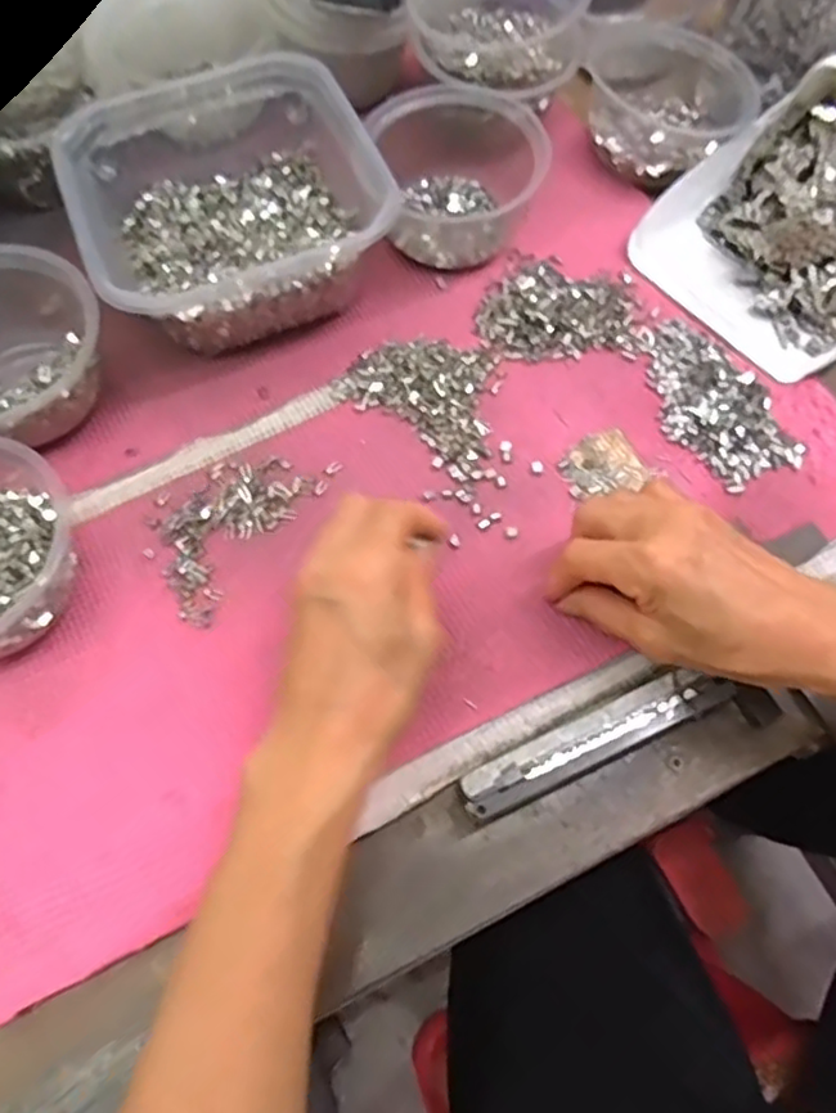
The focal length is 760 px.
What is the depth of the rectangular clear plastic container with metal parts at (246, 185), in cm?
47.4
